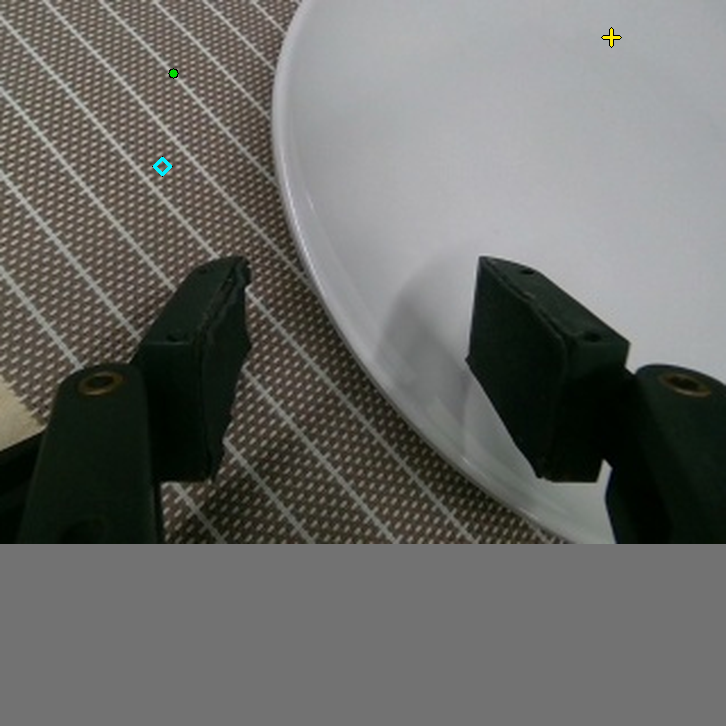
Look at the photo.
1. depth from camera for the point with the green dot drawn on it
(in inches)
5.3
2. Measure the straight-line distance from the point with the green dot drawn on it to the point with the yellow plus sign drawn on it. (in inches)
6.2
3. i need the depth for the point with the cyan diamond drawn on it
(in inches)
4.8
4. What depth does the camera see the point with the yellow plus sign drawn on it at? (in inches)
7.4
